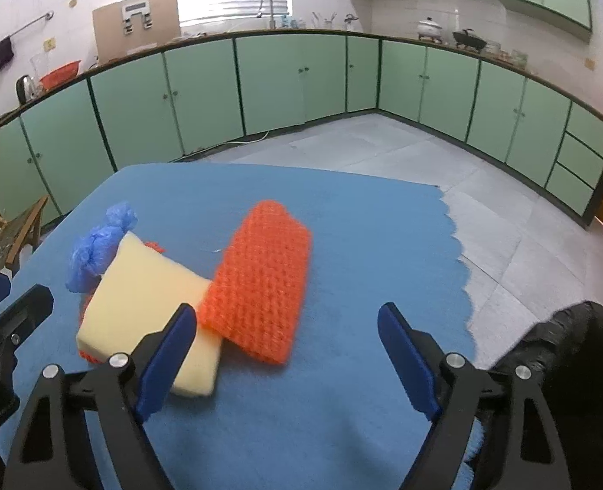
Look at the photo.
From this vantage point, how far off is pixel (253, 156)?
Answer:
The camera is 150.6 centimeters from pixel (253, 156).
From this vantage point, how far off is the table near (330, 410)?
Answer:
The camera is 14.6 centimeters from the table near (330, 410).
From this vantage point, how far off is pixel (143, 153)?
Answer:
The camera is 126.2 centimeters from pixel (143, 153).
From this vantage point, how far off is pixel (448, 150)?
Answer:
The camera is 161.2 centimeters from pixel (448, 150).
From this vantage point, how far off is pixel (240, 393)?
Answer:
The camera is 15.6 centimeters from pixel (240, 393).
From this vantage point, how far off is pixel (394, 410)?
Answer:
The camera is 14.1 centimeters from pixel (394, 410).
